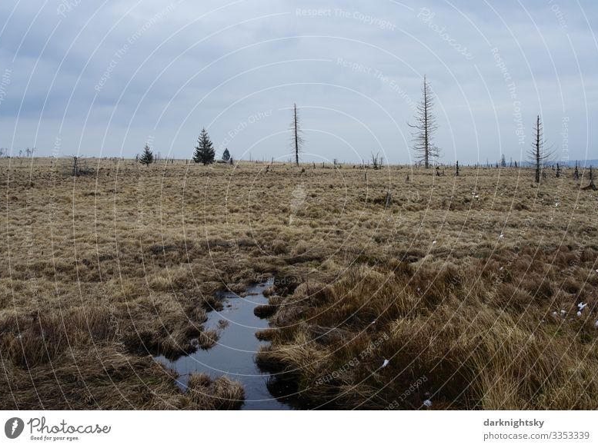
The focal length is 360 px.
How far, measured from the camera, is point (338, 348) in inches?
243

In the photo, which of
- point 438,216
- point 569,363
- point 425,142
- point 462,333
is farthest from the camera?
point 425,142

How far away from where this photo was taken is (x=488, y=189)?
3256 cm

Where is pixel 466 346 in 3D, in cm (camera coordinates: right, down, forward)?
(256, 189, 552)

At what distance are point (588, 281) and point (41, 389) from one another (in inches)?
421

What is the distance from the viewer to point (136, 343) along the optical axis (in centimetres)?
685

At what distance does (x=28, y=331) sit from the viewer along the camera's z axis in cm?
641

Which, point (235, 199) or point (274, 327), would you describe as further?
point (235, 199)

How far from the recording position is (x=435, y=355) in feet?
18.0

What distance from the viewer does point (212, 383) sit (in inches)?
225

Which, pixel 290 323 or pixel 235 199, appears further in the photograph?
pixel 235 199

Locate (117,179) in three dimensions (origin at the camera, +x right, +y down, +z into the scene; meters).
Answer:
(-18.84, -4.63, 37.18)

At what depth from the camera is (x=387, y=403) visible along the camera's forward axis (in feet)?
16.1

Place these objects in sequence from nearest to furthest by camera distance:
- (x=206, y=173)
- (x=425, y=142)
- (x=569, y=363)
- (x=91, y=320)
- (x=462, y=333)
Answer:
(x=569, y=363) < (x=462, y=333) < (x=91, y=320) < (x=206, y=173) < (x=425, y=142)

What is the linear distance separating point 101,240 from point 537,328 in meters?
14.9

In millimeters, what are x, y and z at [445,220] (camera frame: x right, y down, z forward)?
(8095, -213, 19841)

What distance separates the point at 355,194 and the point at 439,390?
2488 centimetres

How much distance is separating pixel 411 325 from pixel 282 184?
29.2 m

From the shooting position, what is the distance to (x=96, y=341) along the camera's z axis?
21.4ft

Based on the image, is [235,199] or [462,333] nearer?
[462,333]

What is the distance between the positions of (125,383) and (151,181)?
111 feet

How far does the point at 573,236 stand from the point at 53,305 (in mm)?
18352

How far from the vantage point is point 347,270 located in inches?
414
